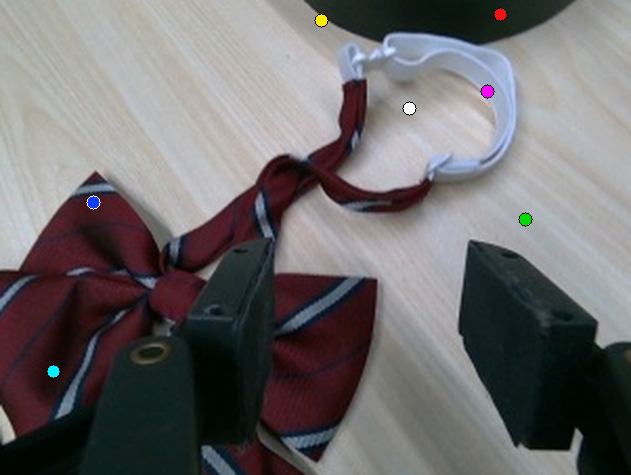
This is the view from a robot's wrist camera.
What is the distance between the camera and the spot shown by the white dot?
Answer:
18.1 cm
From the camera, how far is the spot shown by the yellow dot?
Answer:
20.2 cm
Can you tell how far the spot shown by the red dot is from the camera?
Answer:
17.3 cm
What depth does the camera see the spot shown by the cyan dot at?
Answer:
14.0 cm
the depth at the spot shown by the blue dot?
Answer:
17.1 cm
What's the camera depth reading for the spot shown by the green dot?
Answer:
15.9 cm
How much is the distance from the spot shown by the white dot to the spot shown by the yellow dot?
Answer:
6.1 cm
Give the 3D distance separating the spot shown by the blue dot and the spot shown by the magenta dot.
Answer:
15.5 cm
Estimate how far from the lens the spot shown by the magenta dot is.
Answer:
17.4 cm
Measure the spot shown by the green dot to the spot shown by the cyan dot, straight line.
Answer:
16.2 cm
